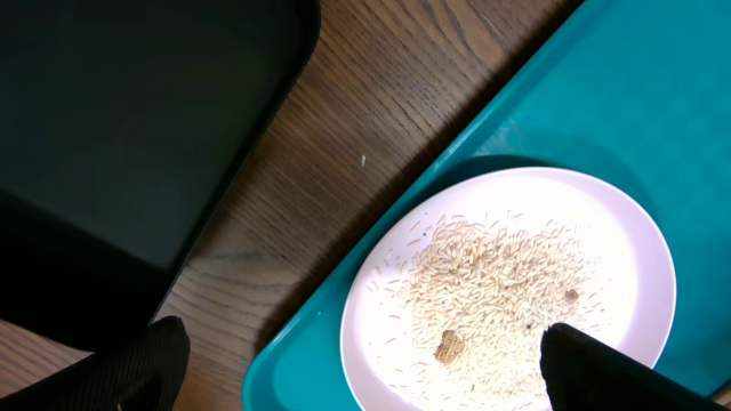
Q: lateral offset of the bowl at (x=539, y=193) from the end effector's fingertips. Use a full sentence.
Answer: Relative to the jaws, the side-to-side position of the bowl at (x=539, y=193) is 0.09 m right.
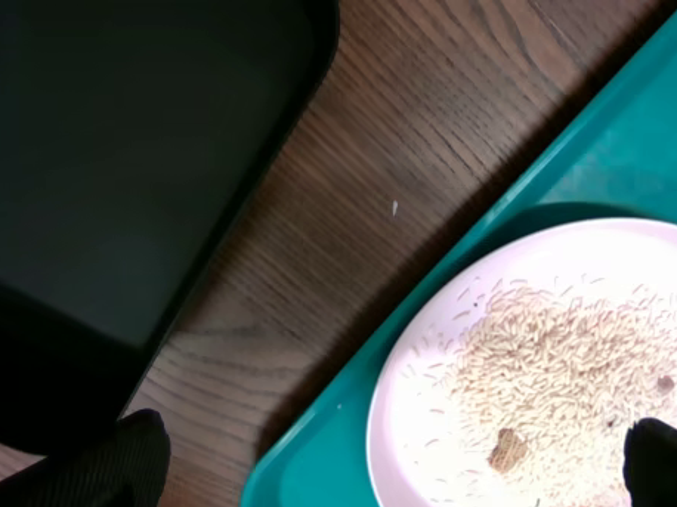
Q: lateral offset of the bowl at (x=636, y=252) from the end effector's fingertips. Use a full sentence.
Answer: Relative to the jaws, the side-to-side position of the bowl at (x=636, y=252) is 0.09 m right.
